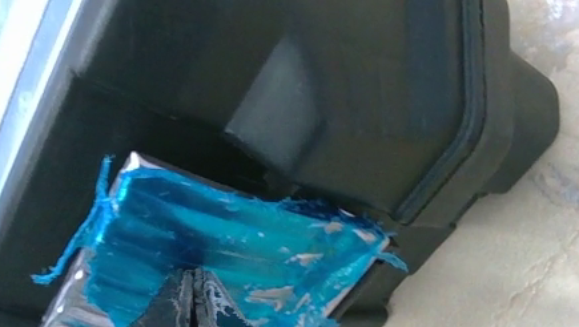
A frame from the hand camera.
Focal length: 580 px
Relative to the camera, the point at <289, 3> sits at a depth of 5.3 inches.
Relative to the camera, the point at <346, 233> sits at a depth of 6.3 inches.
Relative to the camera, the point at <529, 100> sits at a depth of 9.3 inches.
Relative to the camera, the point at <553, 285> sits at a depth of 9.9 inches.
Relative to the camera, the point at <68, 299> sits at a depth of 5.5 inches.
